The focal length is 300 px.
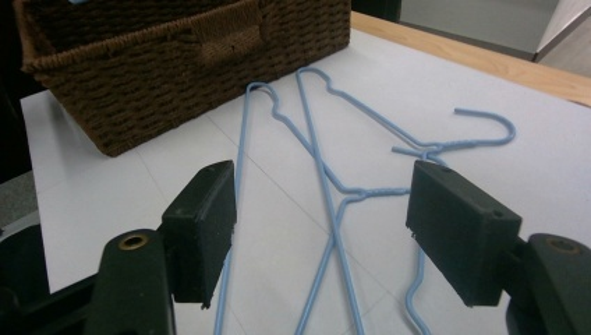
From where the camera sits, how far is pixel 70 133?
388 millimetres

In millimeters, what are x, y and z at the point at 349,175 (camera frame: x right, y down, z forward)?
(51, 8, 286)

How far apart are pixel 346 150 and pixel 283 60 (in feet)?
0.577

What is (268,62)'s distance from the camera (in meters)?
0.400

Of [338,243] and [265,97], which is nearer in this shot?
[338,243]

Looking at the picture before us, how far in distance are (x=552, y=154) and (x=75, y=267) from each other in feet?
1.411

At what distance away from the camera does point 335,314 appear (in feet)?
0.665

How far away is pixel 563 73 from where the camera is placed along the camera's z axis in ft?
1.277

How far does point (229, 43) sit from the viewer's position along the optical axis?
352mm

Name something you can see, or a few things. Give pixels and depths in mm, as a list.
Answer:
- basket [174, 63]: 328 mm

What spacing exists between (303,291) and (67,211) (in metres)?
0.249

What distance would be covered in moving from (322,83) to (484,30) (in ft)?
5.081

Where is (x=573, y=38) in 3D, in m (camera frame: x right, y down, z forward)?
(1.437, -0.662, 1.557)

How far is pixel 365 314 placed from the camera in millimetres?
200

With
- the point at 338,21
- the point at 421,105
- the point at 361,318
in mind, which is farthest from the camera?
the point at 338,21

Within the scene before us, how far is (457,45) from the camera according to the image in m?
0.471

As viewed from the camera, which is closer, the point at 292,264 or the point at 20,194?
the point at 292,264

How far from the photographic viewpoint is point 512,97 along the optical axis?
1.101 ft
